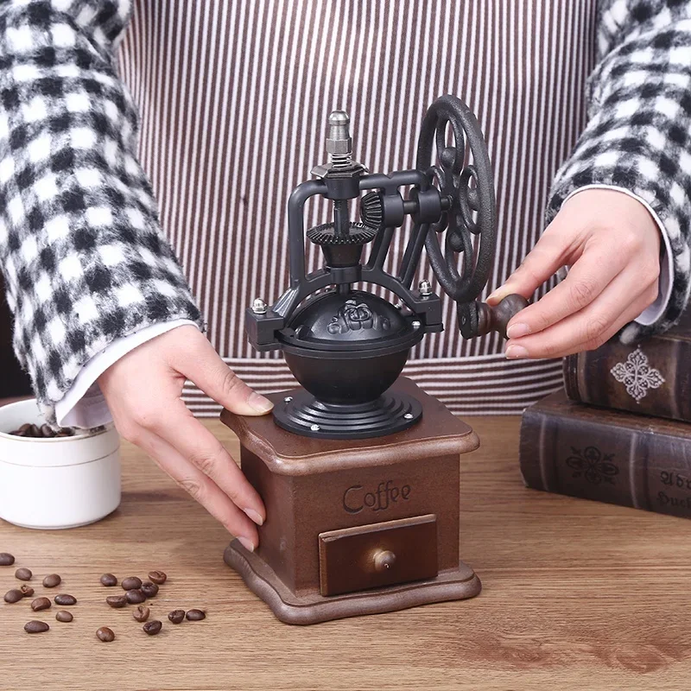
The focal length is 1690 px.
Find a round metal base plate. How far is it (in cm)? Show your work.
Pixel: (346, 416)
Edge pixels: (274, 416), (421, 416)
Size in the image = 421 - 274 = 147 px
Actual size ~ 8.3 cm
Distance = focal length * actual size / size in the image = 1690 * 8.3 / 147 = 95.4 cm
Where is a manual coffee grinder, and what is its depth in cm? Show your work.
Pixel: (355, 398)
Edge pixels: (329, 618), (437, 100)
Size in the image = sqrt((437 - 329)**2 + (618 - 100)**2) = 529 px
Actual size ~ 29.5 cm
Distance = focal length * actual size / size in the image = 1690 * 29.5 / 529 = 94.2 cm
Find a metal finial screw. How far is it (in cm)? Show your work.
Pixel: (339, 139)
Edge pixels: (338, 110), (341, 167)
Size in the image = sqrt((341 - 338)**2 + (167 - 110)**2) = 57 px
Actual size ~ 3.1 cm
Distance = focal length * actual size / size in the image = 1690 * 3.1 / 57 = 91.9 cm
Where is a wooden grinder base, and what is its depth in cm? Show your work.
Pixel: (356, 517)
Edge pixels: (226, 548), (457, 499)
Size in the image = sqrt((457 - 226)**2 + (548 - 499)**2) = 236 px
Actual size ~ 13.2 cm
Distance = focal length * actual size / size in the image = 1690 * 13.2 / 236 = 94.5 cm
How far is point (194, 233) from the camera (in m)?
1.261
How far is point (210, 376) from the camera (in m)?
0.948
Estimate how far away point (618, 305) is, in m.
0.983
